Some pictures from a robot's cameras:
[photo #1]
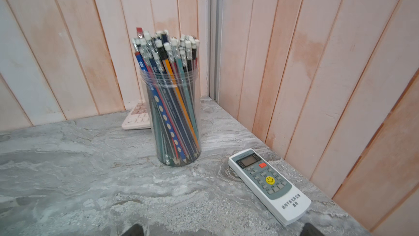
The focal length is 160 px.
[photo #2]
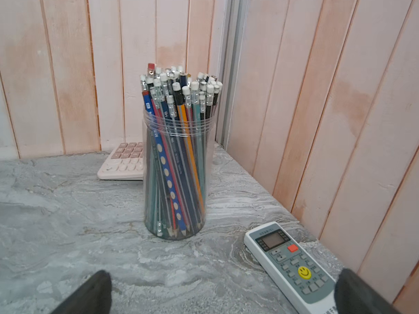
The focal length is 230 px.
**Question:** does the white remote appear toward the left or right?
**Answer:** right

